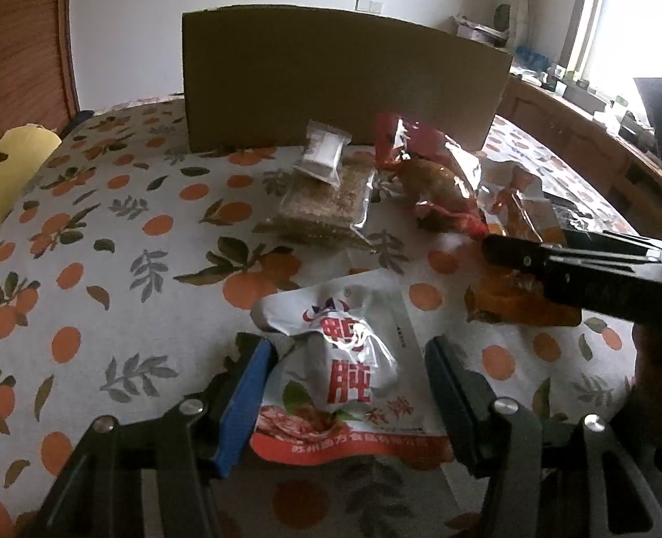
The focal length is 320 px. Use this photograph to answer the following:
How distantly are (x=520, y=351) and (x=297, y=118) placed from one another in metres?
0.240

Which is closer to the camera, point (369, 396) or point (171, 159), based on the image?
point (369, 396)

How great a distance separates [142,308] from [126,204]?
100 mm

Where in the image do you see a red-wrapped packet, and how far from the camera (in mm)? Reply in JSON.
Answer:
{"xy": [431, 176], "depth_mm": 196}

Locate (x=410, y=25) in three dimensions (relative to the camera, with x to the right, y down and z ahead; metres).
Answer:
(0.061, -0.197, 0.199)

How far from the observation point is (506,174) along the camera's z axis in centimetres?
22.2

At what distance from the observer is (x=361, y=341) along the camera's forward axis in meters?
0.120

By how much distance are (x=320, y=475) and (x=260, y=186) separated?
0.187 metres

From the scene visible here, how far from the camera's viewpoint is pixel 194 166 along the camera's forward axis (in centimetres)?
23.4

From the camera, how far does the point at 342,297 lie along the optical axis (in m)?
0.137

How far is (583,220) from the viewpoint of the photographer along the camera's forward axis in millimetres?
226

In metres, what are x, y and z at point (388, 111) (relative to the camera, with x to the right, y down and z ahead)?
(0.050, -0.143, 0.262)

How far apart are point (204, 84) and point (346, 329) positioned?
0.213 meters

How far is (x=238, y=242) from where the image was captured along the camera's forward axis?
18.0 cm

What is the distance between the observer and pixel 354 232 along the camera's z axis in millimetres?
169

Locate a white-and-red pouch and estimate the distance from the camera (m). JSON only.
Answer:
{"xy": [343, 369], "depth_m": 0.109}

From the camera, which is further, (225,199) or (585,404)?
(225,199)

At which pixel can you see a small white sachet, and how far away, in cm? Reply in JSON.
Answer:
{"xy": [323, 153], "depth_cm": 19.3}

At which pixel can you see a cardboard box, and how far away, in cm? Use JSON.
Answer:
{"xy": [338, 77], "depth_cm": 22.7}

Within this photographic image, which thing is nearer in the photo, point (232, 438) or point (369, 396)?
point (232, 438)

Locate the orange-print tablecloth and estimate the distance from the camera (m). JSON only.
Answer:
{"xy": [93, 280], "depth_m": 0.146}

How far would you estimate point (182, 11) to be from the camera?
124.8cm
